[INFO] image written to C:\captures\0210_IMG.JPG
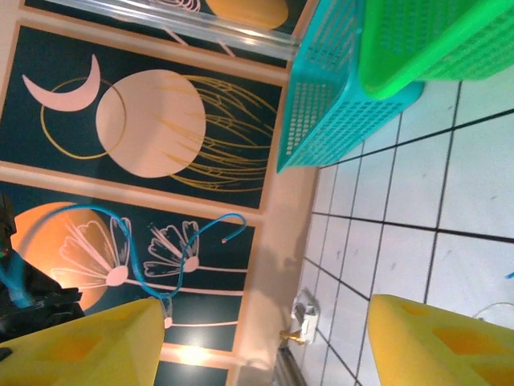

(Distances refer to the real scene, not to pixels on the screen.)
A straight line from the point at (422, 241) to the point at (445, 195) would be 5.2 centimetres long.
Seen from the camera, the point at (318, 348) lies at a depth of 53.3 centimetres.
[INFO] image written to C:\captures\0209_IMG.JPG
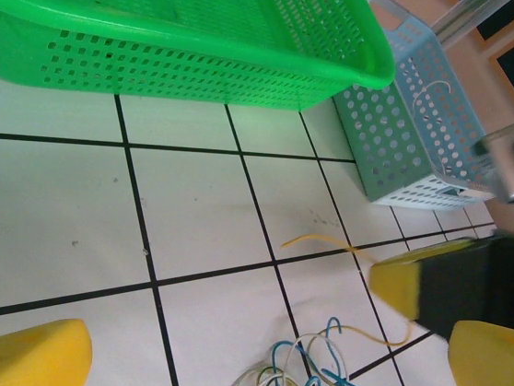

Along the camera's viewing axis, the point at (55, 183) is 21.8 centimetres out.
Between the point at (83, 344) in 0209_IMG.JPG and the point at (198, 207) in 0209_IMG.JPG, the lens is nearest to the point at (83, 344) in 0209_IMG.JPG.
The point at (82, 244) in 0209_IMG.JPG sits 21.1 centimetres from the camera.
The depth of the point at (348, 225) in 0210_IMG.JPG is 50.8 centimetres.
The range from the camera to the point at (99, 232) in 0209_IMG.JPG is 21.9 centimetres.
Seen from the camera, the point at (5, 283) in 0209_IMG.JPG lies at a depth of 18.1 centimetres.
